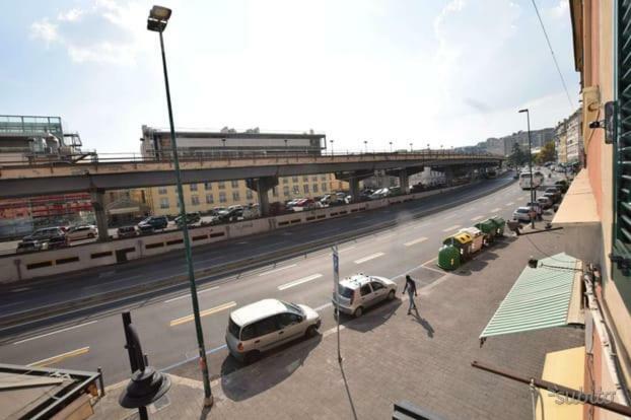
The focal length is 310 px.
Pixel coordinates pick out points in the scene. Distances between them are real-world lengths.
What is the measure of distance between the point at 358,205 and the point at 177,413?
38.4 m

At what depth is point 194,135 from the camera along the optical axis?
7819 cm

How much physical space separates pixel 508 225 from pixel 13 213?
240 feet

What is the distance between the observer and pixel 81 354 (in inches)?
470

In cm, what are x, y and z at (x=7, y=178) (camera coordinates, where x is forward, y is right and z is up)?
(2170, -2188, 227)

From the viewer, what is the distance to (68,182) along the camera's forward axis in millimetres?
24344

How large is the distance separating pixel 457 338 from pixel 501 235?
56.9 ft

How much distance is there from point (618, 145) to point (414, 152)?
54.5m

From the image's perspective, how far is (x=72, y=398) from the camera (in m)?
4.88

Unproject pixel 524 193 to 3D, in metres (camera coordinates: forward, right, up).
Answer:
(52.38, 35.92, 2.87)

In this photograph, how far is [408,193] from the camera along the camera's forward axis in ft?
186

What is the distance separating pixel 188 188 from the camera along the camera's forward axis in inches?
2430

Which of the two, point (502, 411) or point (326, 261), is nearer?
point (502, 411)

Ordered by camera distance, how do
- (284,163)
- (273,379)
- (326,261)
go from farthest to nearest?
1. (284,163)
2. (326,261)
3. (273,379)

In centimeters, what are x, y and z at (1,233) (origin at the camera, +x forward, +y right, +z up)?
(4884, -5020, -381)

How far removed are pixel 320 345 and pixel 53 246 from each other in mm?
31567

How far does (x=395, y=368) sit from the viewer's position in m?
9.81

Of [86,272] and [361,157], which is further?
[361,157]

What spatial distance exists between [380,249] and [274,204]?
23483 mm

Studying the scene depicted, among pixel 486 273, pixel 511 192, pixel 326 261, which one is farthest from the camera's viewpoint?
pixel 511 192

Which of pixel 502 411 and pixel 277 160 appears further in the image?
pixel 277 160

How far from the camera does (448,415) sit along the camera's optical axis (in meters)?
7.71

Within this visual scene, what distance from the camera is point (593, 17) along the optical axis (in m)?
4.46
